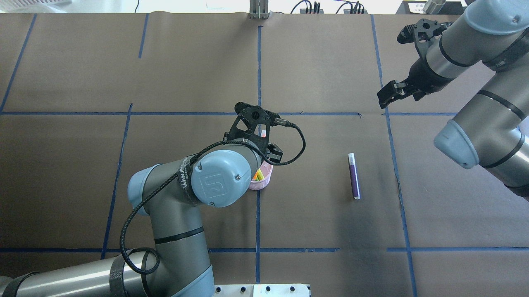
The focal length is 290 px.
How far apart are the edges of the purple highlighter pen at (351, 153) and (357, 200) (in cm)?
13.5
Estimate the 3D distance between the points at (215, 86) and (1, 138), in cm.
65.0
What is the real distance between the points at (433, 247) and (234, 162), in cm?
65.6
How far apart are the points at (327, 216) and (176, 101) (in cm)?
57.3
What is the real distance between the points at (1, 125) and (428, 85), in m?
1.158
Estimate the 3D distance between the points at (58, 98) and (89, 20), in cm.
32.2
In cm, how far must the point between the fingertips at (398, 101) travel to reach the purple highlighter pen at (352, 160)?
21.3
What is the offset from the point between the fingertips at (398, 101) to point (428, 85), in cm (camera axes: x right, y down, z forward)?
-0.9, -0.8, -14.5
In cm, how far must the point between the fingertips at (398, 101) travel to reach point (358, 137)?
19.3
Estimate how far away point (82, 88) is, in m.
0.928
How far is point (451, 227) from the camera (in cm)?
78.6
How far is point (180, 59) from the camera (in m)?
0.968
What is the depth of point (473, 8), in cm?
42.4
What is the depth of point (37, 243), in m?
0.758
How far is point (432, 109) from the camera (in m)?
0.906
